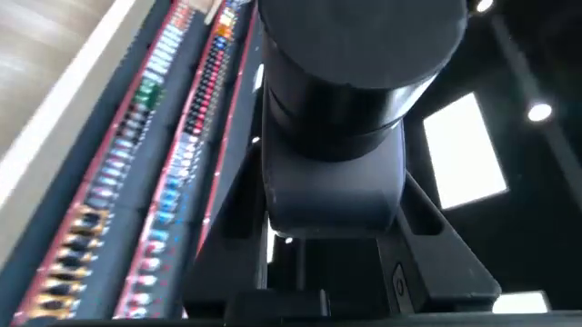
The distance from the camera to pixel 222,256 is 78 mm.
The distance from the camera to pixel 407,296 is 78 mm.
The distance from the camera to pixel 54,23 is 644 mm.
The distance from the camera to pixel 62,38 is 644 mm.
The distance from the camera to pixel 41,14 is 631 mm.
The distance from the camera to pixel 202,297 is 69 mm.
